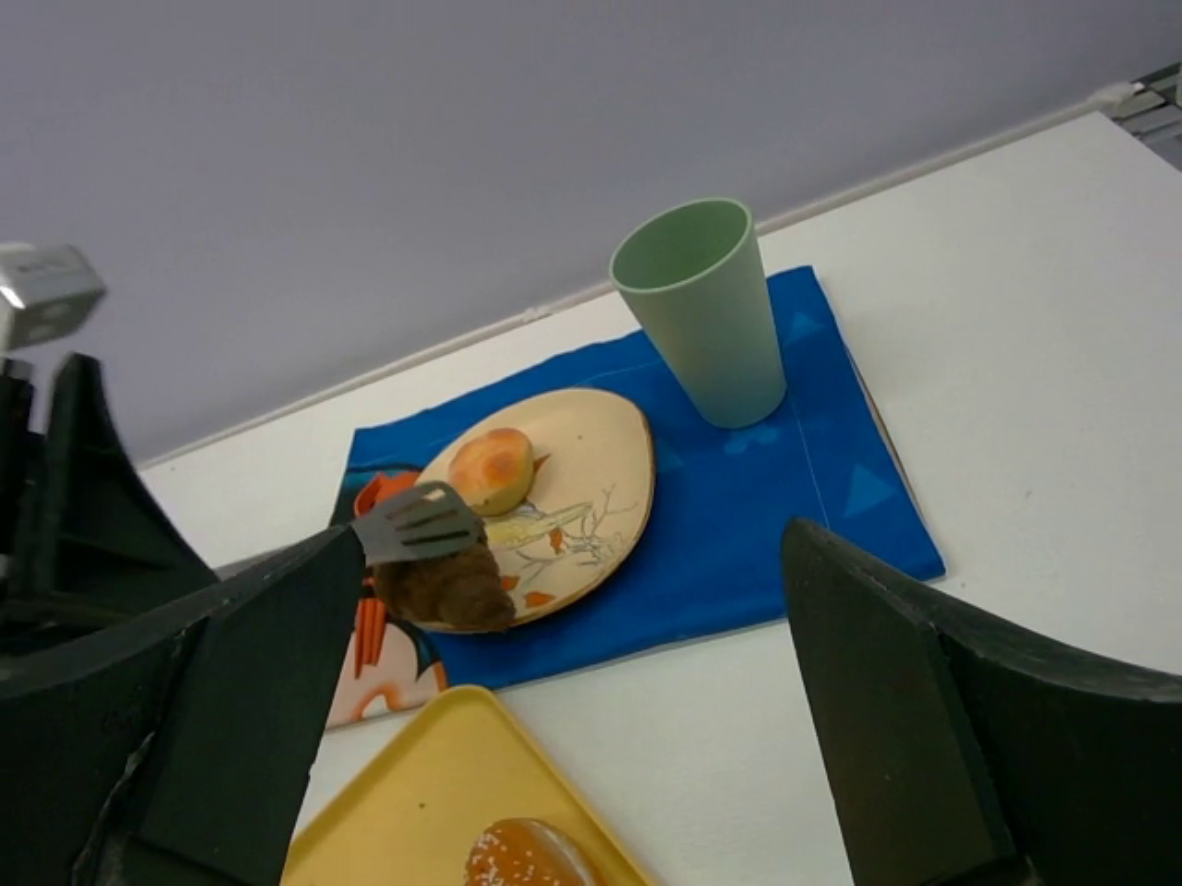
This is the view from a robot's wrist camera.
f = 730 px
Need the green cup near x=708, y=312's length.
My estimate is 14.0 cm.
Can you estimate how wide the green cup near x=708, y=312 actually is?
I'd say 7.3 cm.
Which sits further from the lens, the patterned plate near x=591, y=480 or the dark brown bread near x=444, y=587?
The patterned plate sits farther back.
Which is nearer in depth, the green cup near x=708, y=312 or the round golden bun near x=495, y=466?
Closer: the green cup
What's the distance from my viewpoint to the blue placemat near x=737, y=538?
Roughly 41.3 cm from the viewpoint.
